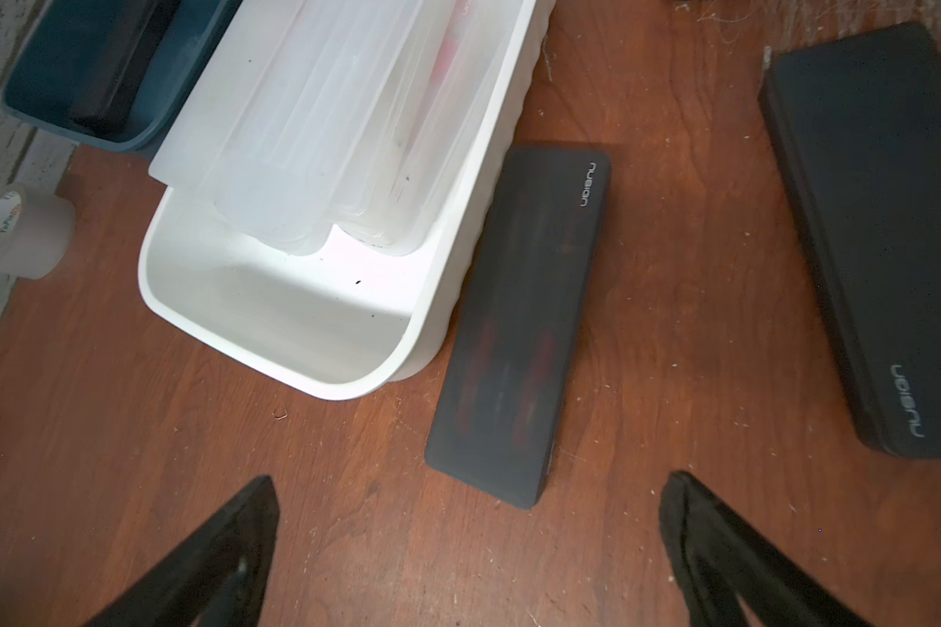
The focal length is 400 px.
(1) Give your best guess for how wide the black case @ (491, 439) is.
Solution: 7.0 centimetres.
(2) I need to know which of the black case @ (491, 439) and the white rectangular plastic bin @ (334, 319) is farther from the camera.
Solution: The white rectangular plastic bin.
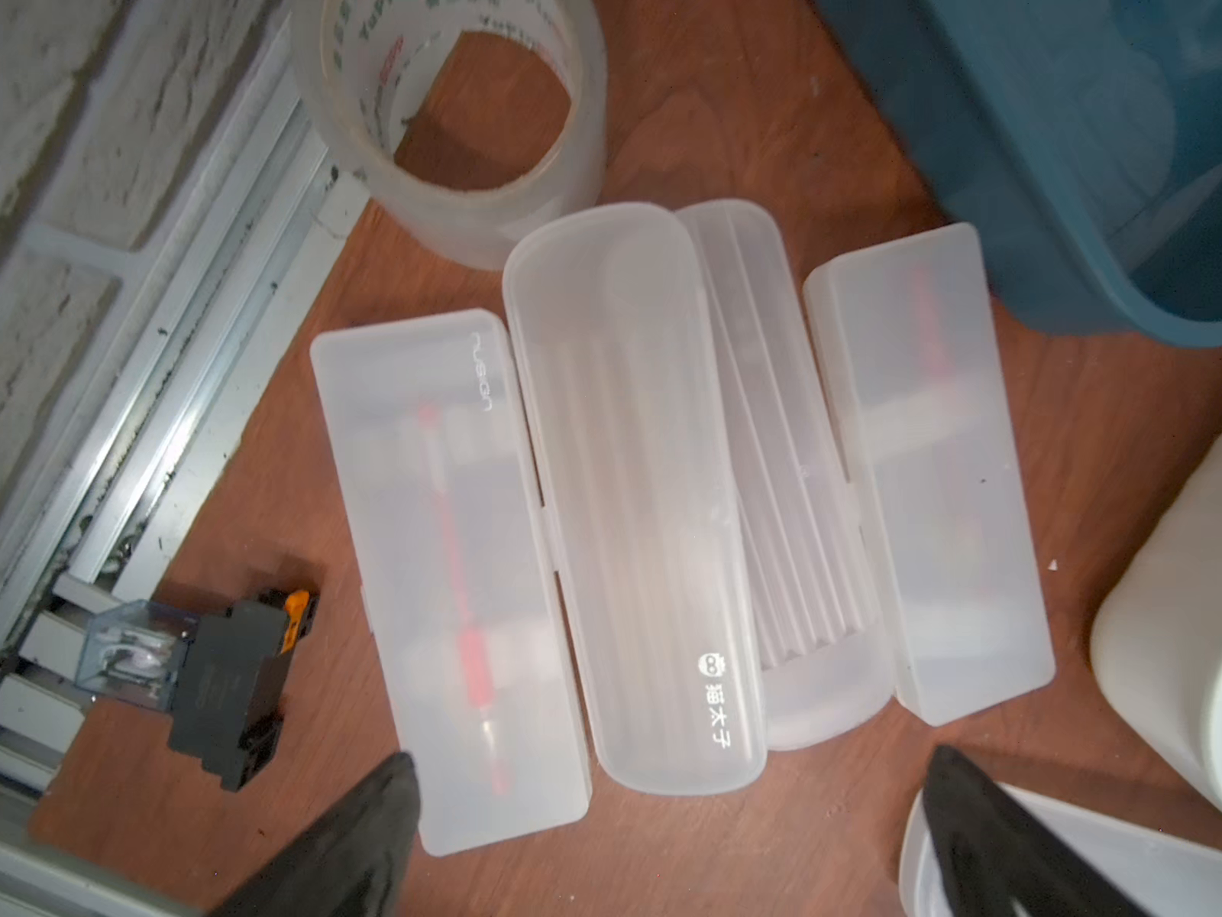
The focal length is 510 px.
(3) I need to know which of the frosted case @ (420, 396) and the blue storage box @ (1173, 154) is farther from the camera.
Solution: The blue storage box.
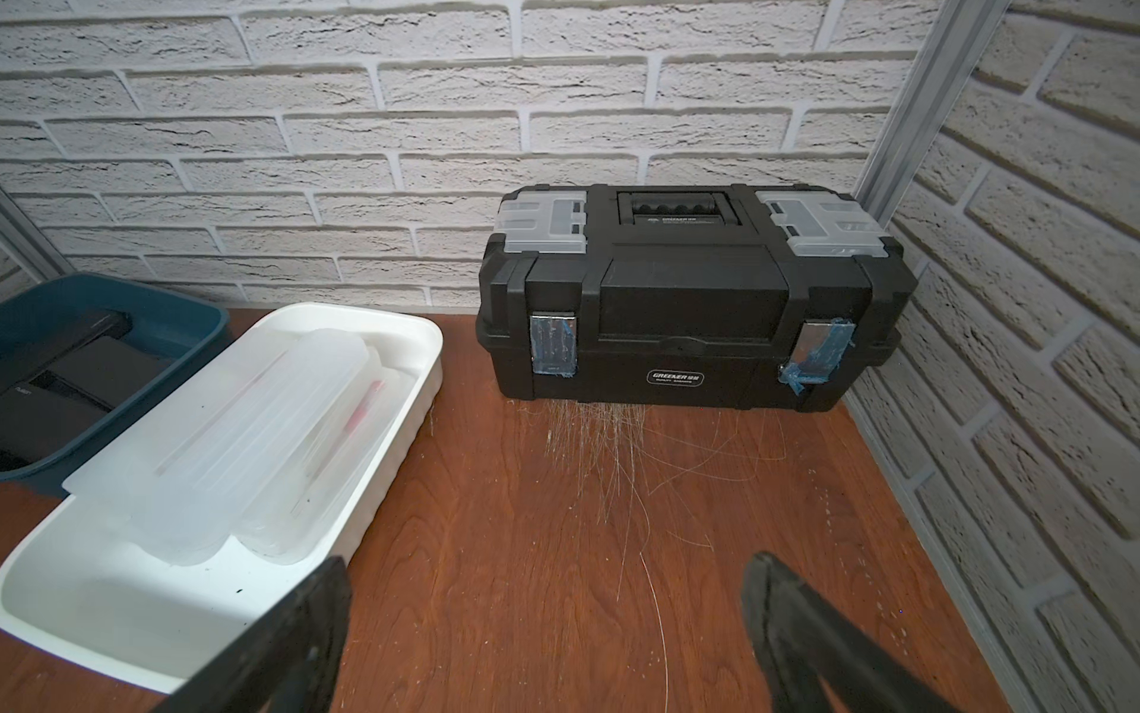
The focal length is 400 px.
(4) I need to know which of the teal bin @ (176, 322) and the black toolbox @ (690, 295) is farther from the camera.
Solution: The teal bin.
